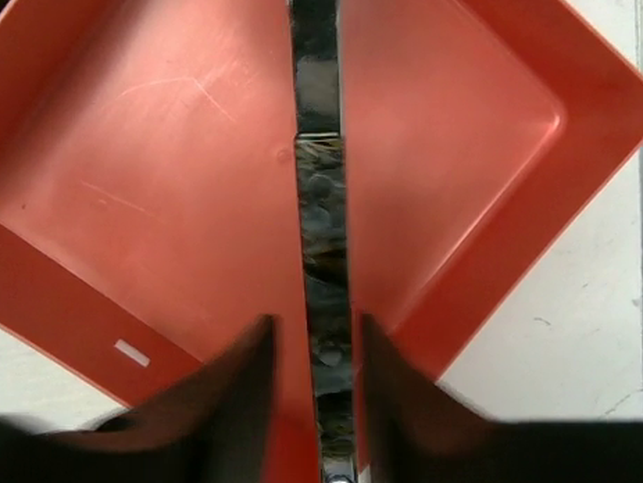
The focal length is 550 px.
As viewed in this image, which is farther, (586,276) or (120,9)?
(586,276)

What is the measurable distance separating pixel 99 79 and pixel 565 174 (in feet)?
0.625

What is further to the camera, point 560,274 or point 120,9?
point 560,274

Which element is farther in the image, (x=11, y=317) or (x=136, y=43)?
(x=136, y=43)

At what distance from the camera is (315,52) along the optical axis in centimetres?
10.6

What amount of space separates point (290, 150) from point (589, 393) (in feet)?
0.633

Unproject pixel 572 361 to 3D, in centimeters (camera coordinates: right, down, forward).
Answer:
(12.6, 6.0, 26.5)

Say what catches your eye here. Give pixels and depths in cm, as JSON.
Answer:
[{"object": "red-orange tray", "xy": [146, 189], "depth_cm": 23.2}, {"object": "dark patterned handle", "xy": [324, 244], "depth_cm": 11.2}]

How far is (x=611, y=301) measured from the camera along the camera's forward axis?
261 mm

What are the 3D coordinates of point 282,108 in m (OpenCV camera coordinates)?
(-0.016, -0.055, 0.231)

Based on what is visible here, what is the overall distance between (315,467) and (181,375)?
0.223ft

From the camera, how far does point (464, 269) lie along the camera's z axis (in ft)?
0.768

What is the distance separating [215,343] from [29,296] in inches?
3.15

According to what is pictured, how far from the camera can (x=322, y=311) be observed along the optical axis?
4.58 inches

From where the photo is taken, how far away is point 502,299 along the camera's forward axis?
7.61 inches

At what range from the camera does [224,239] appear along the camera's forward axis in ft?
0.783

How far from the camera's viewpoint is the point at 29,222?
0.757 ft

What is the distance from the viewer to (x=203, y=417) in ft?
0.256
